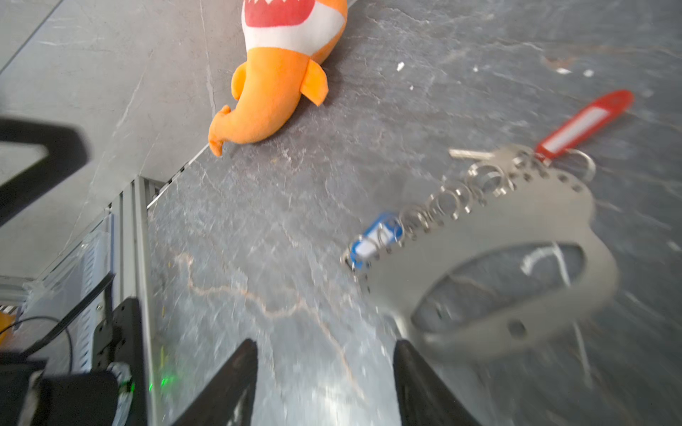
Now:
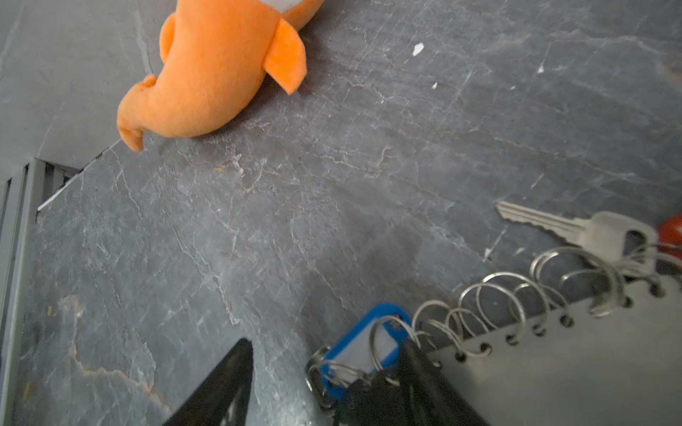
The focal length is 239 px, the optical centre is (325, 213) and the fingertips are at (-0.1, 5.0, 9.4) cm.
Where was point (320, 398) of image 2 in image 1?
[351, 269]
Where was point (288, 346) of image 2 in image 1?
[330, 250]
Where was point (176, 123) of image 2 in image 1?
[247, 133]
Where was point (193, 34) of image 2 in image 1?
[259, 76]
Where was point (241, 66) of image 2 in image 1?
[287, 92]
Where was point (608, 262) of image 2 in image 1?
[507, 169]
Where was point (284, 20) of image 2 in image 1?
[312, 60]
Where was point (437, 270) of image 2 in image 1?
[415, 193]
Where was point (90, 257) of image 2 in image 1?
[192, 228]
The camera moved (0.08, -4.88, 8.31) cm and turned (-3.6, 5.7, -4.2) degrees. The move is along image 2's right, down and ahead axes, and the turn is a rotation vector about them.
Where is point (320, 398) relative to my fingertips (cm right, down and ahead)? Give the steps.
Same point in image 1: (351, 269)
Lens distortion: small
Corrected for the turn = (351, 269) rotated by (3.6, -5.7, 4.2) degrees = (323, 254)
Parallax in y = 254 − 398 = -144 px
Pixels from centre = 254 − 213 = 41 px
Depth = (focal length × move down − pixels from centre × move ahead) ÷ parallax = (239 × (-4.88) − 41 × 8.31) ÷ (-144) = (-1166.32 − 340.71) ÷ (-144) = -1507.03 ÷ (-144) = 10.5 cm
Right of the camera ≈ -0.2 cm
Down from the camera ≈ 7.6 cm
From the fingertips = (right, down, depth) − fingertips = (-0.2, 7.6, 10.5) − (-0.1, 5.0, 9.4) = (-0.1, 2.6, 1.1) cm
Between the fingers? no
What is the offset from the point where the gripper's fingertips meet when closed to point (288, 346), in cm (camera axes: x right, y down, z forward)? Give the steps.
Same point in image 1: (330, 250)
Lens distortion: small
Corrected for the turn = (330, 250) rotated by (3.6, -5.7, 4.2) degrees = (304, 234)
Parallax in y = 234 − 346 = -112 px
Pixels from centre = 234 − 213 = 21 px
Depth = (focal length × move down − pixels from centre × move ahead) ÷ parallax = (239 × (-4.88) − 21 × 8.31) ÷ (-112) = (-1166.32 − 174.51) ÷ (-112) = -1340.83 ÷ (-112) = 12.0 cm
Right of the camera ≈ -1.9 cm
Down from the camera ≈ 6.3 cm
From the fingertips = (right, down, depth) − fingertips = (-1.9, 6.3, 12.0) − (-0.1, 5.0, 9.4) = (-1.8, 1.3, 2.6) cm
Between the fingers? no
